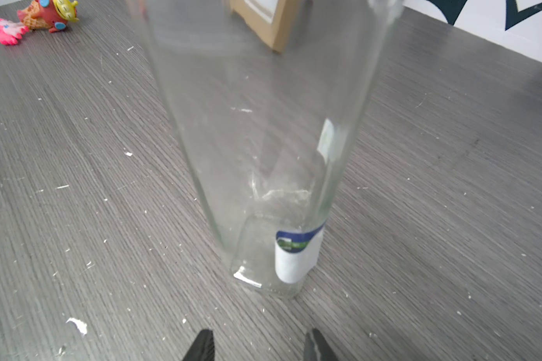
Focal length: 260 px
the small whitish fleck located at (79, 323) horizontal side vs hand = Left
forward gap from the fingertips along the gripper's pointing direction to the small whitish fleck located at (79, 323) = 4.8 cm
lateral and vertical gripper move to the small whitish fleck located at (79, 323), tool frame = Left by 11.8 cm / down by 5.4 cm
